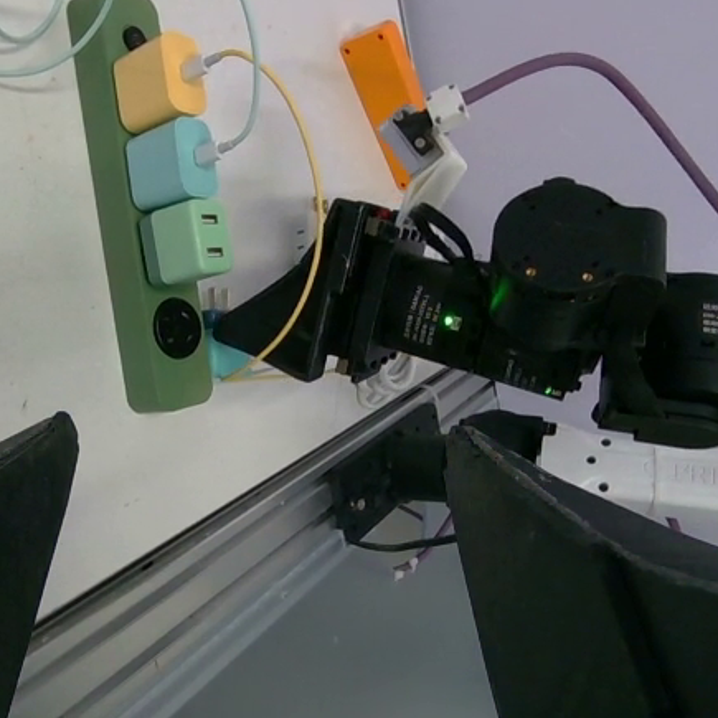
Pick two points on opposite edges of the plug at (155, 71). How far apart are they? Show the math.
True span ≈ 4.2 cm
Edge pixels: (146, 42), (170, 119)
Apparent span = √((170 − 146)² + (119 − 42)²) = 81 px
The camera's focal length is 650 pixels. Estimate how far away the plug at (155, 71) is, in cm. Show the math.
Distance = focal length × true span ÷ apparent span = 650 × 4.2 ÷ 81 = 33.7 cm
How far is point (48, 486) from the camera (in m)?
0.133
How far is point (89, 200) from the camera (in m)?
0.376
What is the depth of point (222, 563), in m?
0.445
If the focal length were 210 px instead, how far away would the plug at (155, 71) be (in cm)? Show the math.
Distance = focal length × true span ÷ apparent span = 210 × 4.2 ÷ 81 = 10.9 cm
